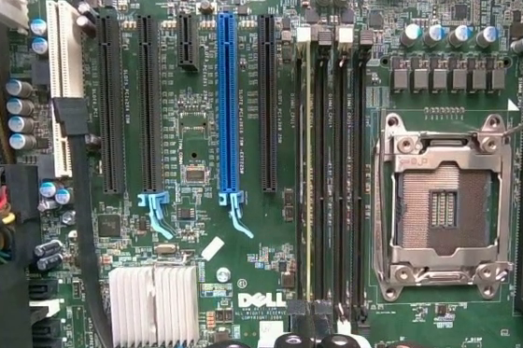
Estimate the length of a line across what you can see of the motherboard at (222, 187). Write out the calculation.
Actual span ≈ 26.4 cm
Endpoints: (36, 187), (521, 187)
Apparent span = 521 - 36 = 485 px
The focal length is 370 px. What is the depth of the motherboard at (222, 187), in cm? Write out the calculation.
Depth = focal length × actual span / apparent span = 370 × 26.4 / 485 = 20.1 cm
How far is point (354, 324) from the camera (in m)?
0.197
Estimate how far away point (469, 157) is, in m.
0.197
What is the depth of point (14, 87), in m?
0.186
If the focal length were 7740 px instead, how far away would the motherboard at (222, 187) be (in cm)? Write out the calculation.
Depth = focal length × actual span / apparent span = 7740 × 26.4 / 485 = 421.3 cm
